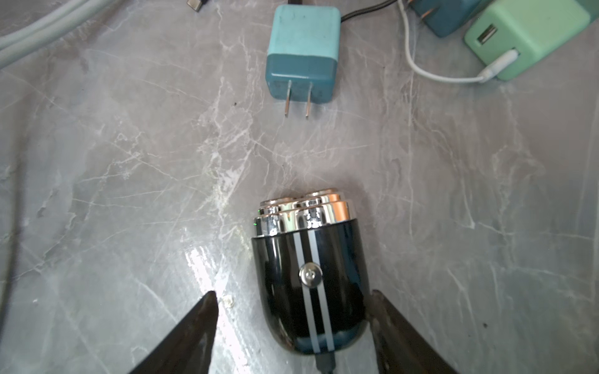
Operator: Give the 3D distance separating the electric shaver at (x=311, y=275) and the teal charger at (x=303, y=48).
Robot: 113 mm
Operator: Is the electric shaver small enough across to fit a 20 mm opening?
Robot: no
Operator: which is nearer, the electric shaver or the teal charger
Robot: the electric shaver
